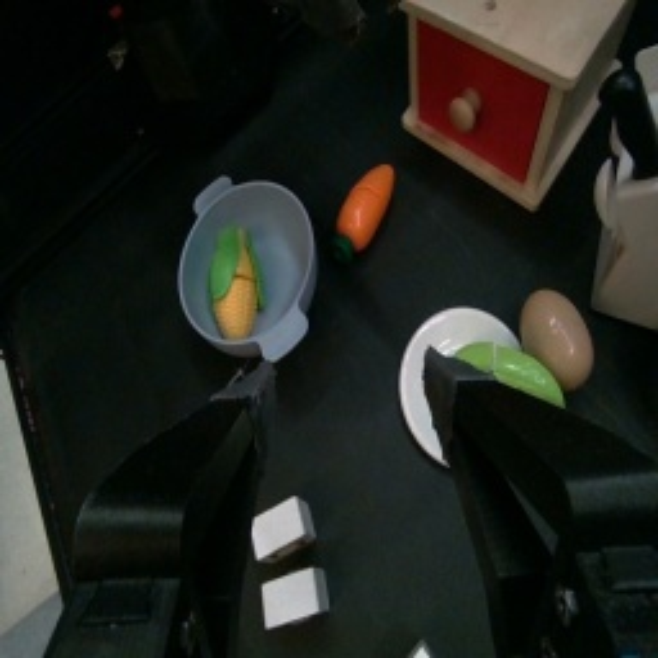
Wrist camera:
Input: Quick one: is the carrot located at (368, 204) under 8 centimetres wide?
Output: yes
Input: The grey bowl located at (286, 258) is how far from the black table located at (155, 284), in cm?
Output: distance from the black table located at (155, 284) to the grey bowl located at (286, 258) is roughly 17.0 centimetres
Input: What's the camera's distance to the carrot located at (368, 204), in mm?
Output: Relative to the camera, the carrot located at (368, 204) sits at a depth of 425 millimetres.
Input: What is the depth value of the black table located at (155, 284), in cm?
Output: The z-distance from the camera to the black table located at (155, 284) is 48.3 centimetres.
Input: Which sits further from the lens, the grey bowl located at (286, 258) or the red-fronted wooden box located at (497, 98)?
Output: As for the red-fronted wooden box located at (497, 98) and the grey bowl located at (286, 258), the farther away is the grey bowl.
